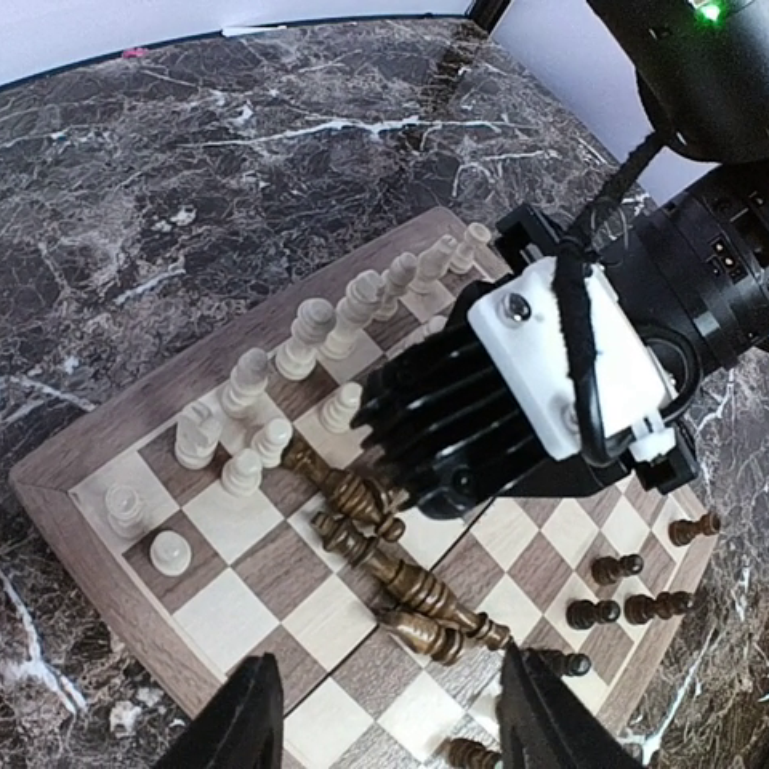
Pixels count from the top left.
What's the lateral misalignment of the dark brown turned chessmen near x=707, y=527 relative to the jaws?
1) 7.3 inches left
2) 7.3 inches right

2

Tell me which is closer to the gripper: the dark pawn near x=587, y=616 or the board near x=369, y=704.
1) the board
2) the dark pawn

1

How far does the hand have to reach forward to get level with the dark brown turned chessmen near x=707, y=527?
1) 3.9 inches
2) 1.6 inches
3) 2.5 inches
4) 6.0 inches

4

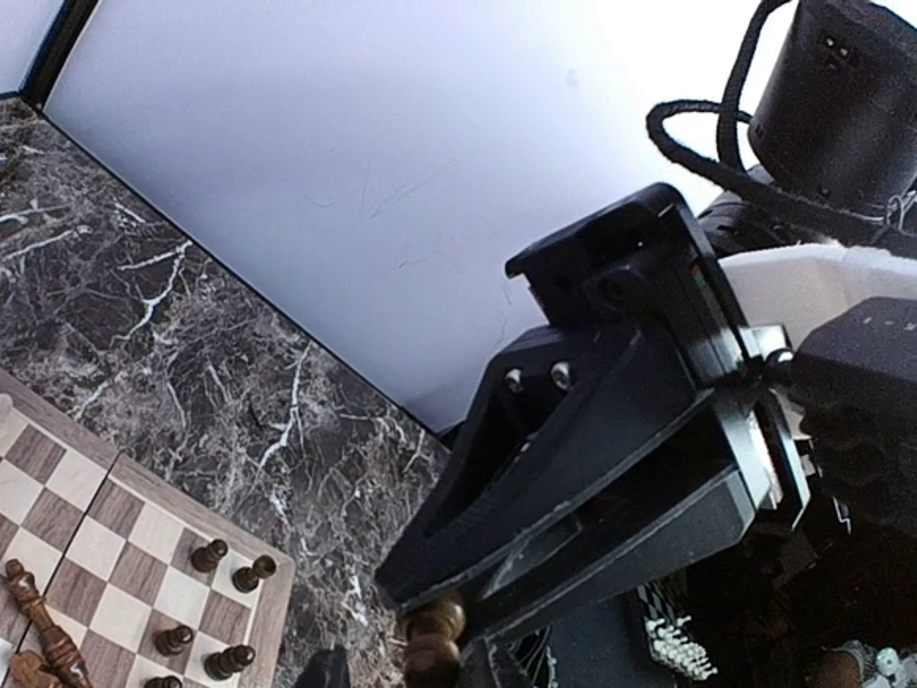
What's the lateral misalignment of the dark brown pawn near x=245, y=579 relative to the jaws?
1) 3.9 inches left
2) 3.9 inches right

1

How far does the hand have to reach forward to get level with the dark brown pawn near x=245, y=579?
1) 59.4 inches
2) 14.0 inches
3) 28.8 inches
4) 6.8 inches

4

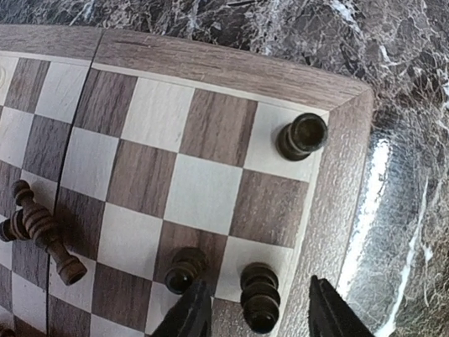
What's the lateral misalignment of the dark brown turned chessmen near x=304, y=135 relative to the jaws? In inches, please.

0.6 inches right

How far does the hand have to reach forward to get level with the dark brown turned chessmen near x=304, y=135?
1) 2.4 inches
2) 1.1 inches

2

